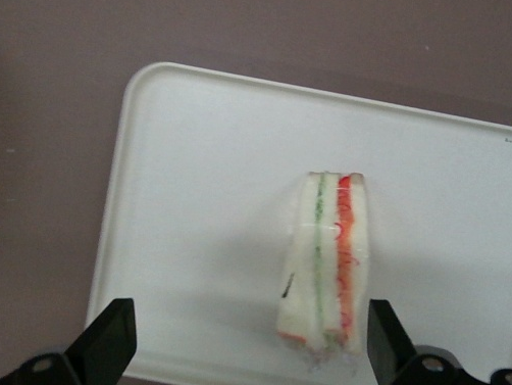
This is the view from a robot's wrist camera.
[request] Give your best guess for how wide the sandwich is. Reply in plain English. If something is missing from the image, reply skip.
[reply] Edge to edge, the sandwich spans 64 mm.
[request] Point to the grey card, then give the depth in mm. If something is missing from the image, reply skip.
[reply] skip
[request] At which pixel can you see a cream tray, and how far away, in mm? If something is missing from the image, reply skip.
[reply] (211, 193), 339 mm
